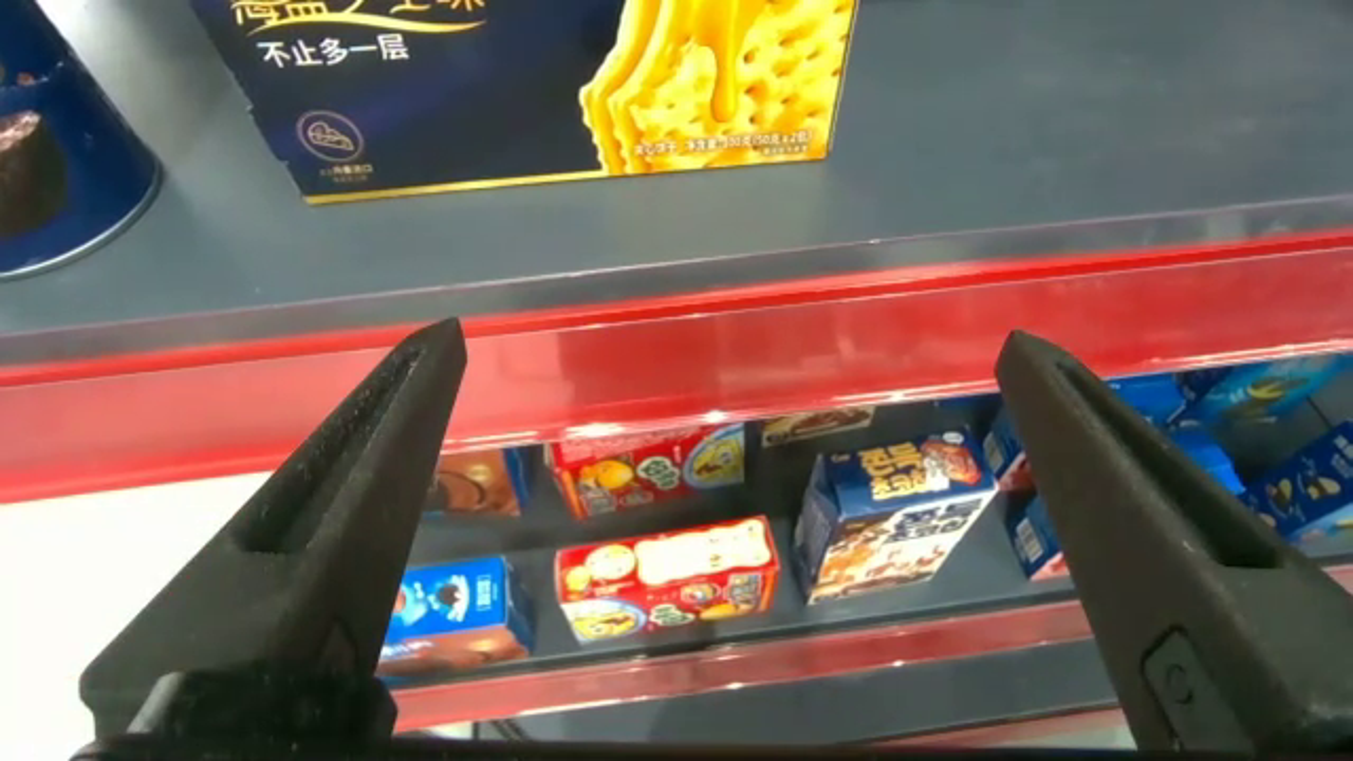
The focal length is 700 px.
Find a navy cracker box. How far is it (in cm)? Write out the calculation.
Location: (425, 96)
Edge pixels: (252, 101), (836, 101)
Size in pixels = 836 - 252 = 584 px
Actual size: about 15.3 cm
Depth = focal length * actual size / size in pixels = 700 * 15.3 / 584 = 18.3 cm
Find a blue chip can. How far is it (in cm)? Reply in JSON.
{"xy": [77, 165], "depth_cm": 18.2}
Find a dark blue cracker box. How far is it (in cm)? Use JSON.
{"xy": [899, 495], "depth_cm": 42.3}
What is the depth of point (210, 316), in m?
0.182
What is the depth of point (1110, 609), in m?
0.093
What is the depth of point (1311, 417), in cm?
58.9
